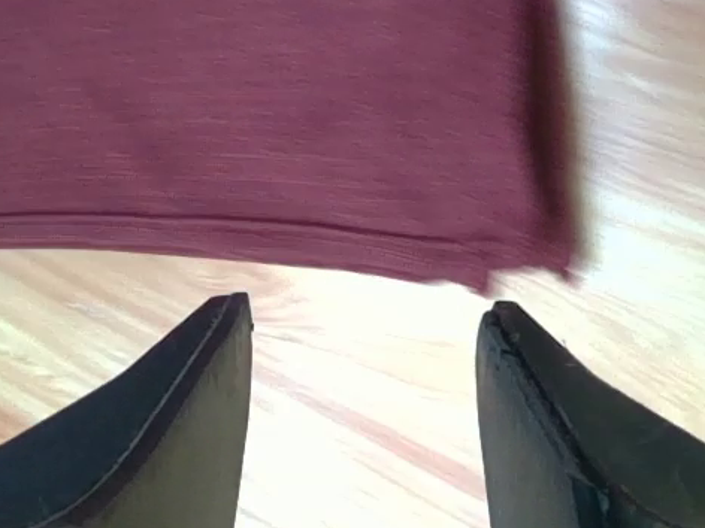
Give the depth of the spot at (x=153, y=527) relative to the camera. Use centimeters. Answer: 8.4 centimeters
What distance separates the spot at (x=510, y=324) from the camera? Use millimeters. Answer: 128 millimeters
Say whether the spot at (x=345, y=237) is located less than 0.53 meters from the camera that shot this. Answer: yes
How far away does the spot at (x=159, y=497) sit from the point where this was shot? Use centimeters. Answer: 8.6 centimeters
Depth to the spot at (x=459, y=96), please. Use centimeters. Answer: 20.8 centimeters
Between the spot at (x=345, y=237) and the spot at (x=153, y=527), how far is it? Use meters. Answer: 0.164 meters
